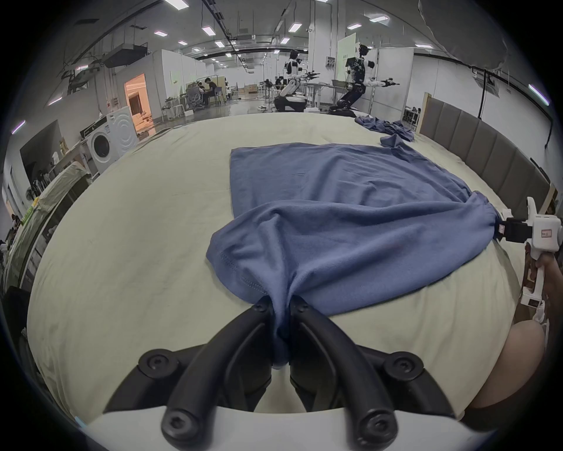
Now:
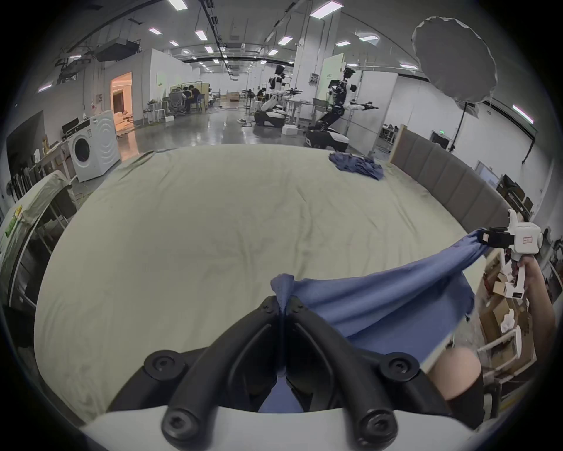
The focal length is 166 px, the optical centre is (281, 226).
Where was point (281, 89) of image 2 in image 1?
[298, 73]
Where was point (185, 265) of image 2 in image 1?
[177, 203]
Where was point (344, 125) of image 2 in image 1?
[367, 105]
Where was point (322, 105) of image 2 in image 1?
[341, 85]
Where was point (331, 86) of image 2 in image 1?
[348, 65]
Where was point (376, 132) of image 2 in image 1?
[400, 110]
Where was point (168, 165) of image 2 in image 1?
[181, 134]
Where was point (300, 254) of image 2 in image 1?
[330, 186]
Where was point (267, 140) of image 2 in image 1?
hidden
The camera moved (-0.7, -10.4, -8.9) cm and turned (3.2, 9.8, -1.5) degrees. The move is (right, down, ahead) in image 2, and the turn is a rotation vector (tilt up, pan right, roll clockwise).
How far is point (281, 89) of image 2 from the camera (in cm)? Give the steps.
In image 1: (298, 73)
Lens distortion: too large to triangulate
Depth by eye ≈ 297.1 cm
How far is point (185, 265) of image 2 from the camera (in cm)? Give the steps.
In image 1: (177, 203)
Lens distortion: too large to triangulate
Depth by eye ≈ 28.1 cm
